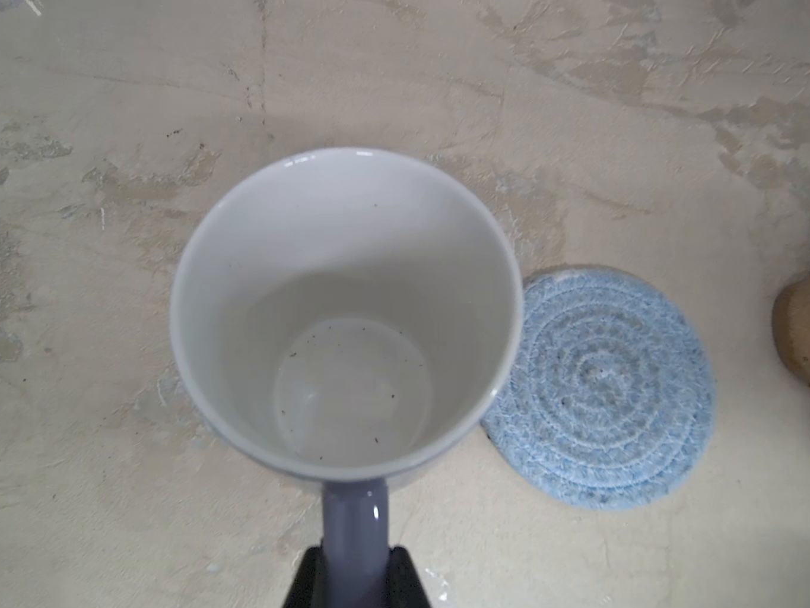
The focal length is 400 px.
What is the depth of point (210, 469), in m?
0.189
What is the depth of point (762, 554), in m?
0.176
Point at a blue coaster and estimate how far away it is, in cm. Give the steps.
Pixel: (600, 416)
Edges: (572, 504), (643, 281)
Apparent span = sqrt((643 - 572)^2 + (504 - 281)^2) = 234 px
Actual span ≈ 10.5 cm
Depth = focal length * actual span / apparent span = 400 * 10.5 / 234 = 17.9 cm
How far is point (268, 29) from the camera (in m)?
0.231
